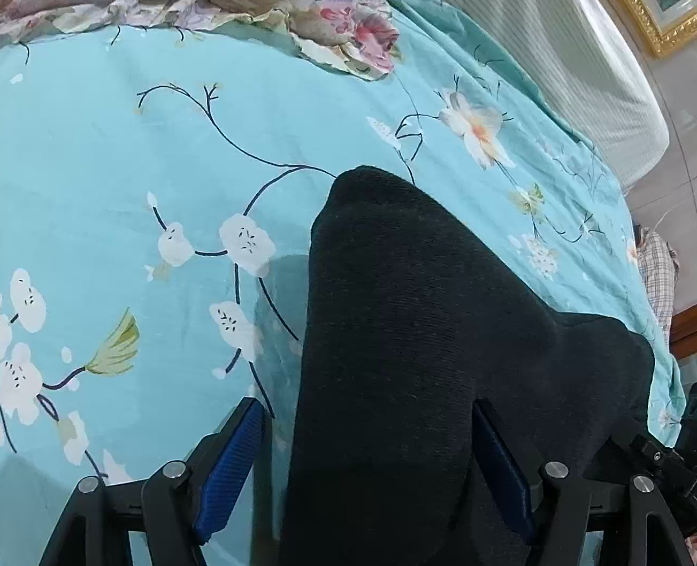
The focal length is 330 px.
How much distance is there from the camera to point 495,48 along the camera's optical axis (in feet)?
1.256

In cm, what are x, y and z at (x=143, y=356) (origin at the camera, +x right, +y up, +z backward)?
(-7.6, -2.5, -10.2)

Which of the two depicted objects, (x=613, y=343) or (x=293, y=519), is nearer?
(x=293, y=519)

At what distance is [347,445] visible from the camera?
86mm

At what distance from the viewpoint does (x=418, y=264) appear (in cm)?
10.3

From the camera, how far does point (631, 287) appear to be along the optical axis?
1.298 ft

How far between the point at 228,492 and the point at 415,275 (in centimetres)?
8.7

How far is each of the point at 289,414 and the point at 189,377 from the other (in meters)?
0.042

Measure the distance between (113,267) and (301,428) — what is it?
9.7 cm

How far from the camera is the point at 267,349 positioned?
0.129 metres

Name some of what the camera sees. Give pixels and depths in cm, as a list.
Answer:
- black pants (415, 373): 9.3 cm
- turquoise flowered bedspread (105, 197): 11.6 cm

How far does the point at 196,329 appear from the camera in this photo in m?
0.117

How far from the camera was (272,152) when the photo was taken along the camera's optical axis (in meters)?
0.175

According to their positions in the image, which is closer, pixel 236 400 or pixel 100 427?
pixel 100 427

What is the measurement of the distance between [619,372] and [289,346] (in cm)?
18.1

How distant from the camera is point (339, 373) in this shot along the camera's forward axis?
0.095m

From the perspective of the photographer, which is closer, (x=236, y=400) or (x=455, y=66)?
(x=236, y=400)

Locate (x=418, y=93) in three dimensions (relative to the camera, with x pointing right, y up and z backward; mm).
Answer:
(70, 204, -304)
